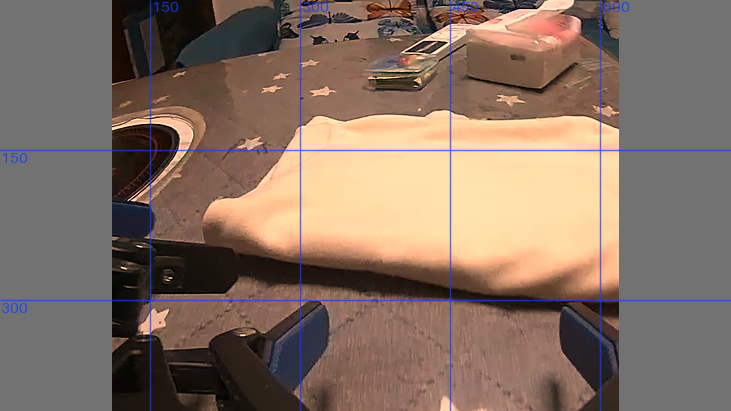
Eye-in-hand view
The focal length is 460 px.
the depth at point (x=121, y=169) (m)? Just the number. 0.403
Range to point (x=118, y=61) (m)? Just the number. 2.425
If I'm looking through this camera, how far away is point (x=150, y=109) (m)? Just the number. 0.531
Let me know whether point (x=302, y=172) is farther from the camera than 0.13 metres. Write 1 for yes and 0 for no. 1
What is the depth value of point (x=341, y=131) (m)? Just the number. 0.325
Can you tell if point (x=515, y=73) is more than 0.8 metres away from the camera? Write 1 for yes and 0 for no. 0
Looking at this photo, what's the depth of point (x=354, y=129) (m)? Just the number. 0.326
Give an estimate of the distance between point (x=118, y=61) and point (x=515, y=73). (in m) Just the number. 2.749
